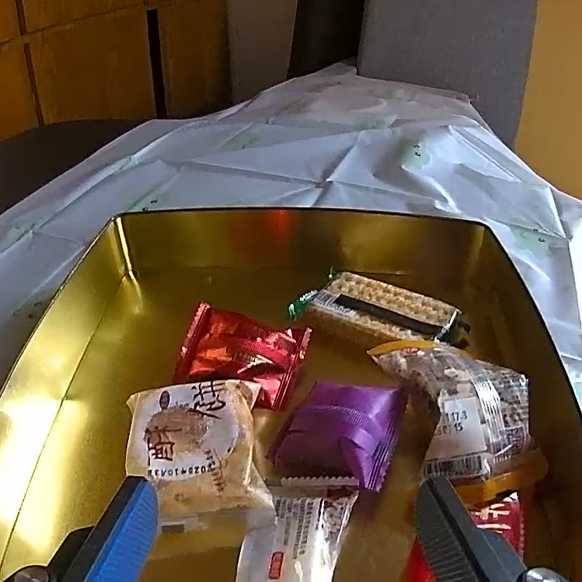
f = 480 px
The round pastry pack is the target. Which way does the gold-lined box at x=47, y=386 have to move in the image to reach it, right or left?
Right.

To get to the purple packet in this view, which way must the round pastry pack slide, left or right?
Right.

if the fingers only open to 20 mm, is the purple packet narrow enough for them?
No.

